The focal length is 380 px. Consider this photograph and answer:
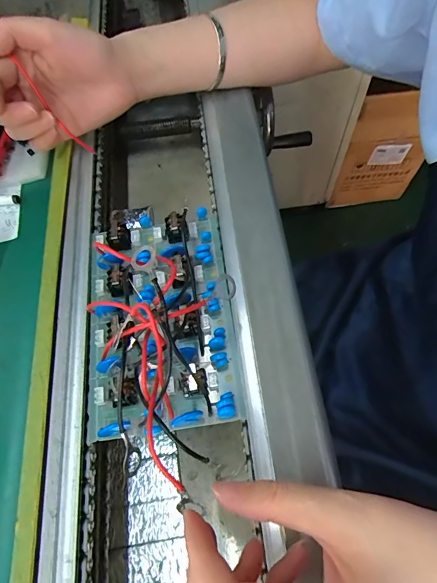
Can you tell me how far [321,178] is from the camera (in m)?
1.043

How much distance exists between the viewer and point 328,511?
15.1cm

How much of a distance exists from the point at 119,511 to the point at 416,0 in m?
0.427

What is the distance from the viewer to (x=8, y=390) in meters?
0.239

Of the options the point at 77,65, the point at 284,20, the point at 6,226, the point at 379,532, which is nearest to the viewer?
the point at 379,532

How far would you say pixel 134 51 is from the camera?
11.53 inches

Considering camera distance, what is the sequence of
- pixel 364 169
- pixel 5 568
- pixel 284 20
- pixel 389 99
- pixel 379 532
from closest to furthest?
pixel 379 532 < pixel 5 568 < pixel 284 20 < pixel 389 99 < pixel 364 169

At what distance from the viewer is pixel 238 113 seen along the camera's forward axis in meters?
0.342

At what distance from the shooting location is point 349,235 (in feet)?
3.965

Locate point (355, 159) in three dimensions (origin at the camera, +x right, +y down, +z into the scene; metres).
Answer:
(0.370, -0.358, 1.020)

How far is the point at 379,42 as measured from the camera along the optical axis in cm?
28.6

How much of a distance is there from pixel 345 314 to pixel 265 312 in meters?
0.190

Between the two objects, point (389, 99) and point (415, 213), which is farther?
point (415, 213)

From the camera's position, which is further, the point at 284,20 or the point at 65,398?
the point at 284,20

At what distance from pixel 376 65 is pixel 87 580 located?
419mm

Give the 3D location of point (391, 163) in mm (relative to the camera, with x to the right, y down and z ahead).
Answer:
(483, -359, 1054)

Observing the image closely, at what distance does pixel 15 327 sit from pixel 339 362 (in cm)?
30.6

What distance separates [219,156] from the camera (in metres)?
0.323

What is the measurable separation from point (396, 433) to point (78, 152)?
38.5 cm

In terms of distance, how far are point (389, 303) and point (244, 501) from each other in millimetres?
284

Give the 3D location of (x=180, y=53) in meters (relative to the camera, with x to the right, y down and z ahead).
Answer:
(-0.032, -0.198, 0.313)

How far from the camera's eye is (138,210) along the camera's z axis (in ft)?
1.394
